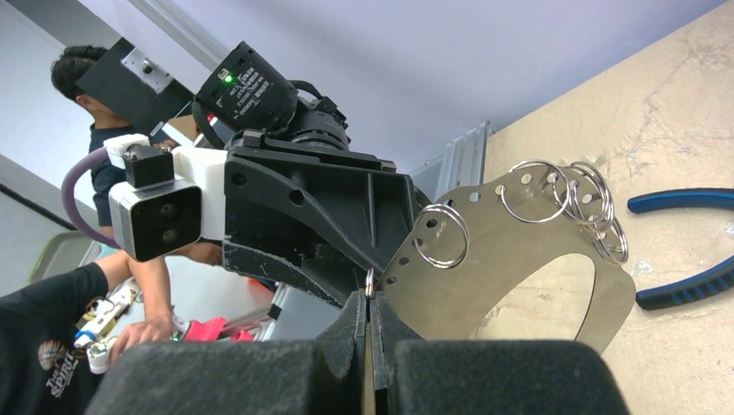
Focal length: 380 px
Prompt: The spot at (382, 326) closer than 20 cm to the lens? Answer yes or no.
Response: Yes.

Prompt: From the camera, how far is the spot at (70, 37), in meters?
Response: Approx. 2.351 m.

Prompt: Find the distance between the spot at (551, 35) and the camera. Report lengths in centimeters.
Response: Approx. 54.0 cm.

